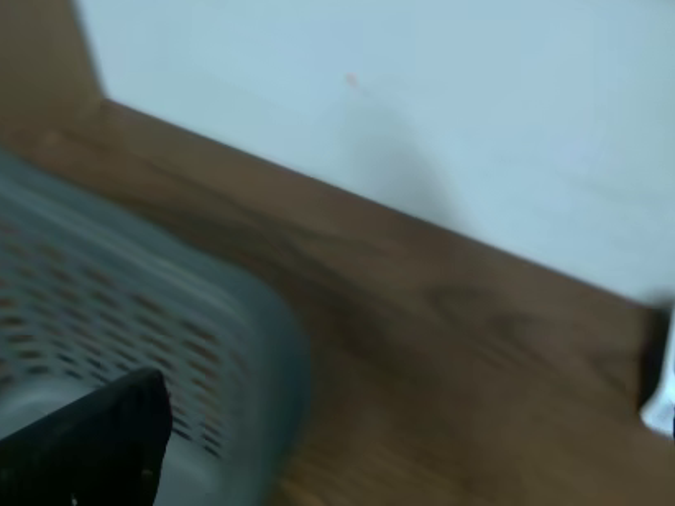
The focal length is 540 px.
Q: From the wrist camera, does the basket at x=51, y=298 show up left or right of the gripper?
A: left
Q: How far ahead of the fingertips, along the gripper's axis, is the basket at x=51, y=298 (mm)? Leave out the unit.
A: 217
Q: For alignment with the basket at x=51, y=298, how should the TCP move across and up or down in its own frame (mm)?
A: left by 243, down by 133
